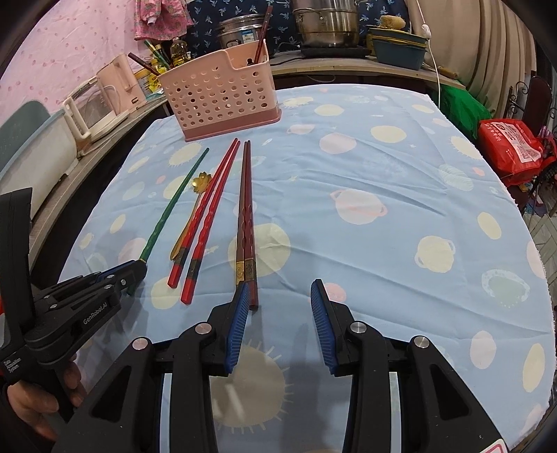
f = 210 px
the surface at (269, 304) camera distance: 6 inches
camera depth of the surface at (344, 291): 6 inches
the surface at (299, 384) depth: 4 inches
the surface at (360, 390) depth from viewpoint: 2 inches
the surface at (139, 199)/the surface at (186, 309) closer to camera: The surface at (186, 309)
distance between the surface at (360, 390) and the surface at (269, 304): 4 inches
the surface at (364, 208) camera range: 7 inches
